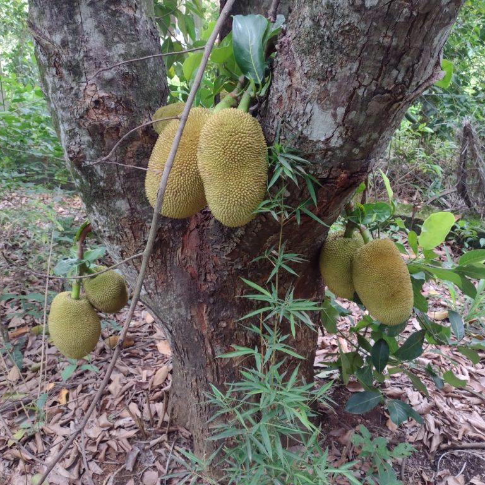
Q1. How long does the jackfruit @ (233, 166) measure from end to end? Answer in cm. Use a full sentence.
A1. In the real world, the longest dimension of the jackfruit @ (233, 166) is about 27 cm.

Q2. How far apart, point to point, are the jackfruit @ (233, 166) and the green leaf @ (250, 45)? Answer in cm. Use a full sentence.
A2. The straight-line distance between the jackfruit @ (233, 166) and the green leaf @ (250, 45) is 29 cm.

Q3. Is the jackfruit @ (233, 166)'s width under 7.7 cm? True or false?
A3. False

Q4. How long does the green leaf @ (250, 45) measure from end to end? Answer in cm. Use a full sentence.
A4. At full length, the green leaf @ (250, 45) measures close to 16 cm.

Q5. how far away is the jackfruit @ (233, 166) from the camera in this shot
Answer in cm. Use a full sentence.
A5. Relative to the camera, the jackfruit @ (233, 166) sits at a depth of 116 cm.

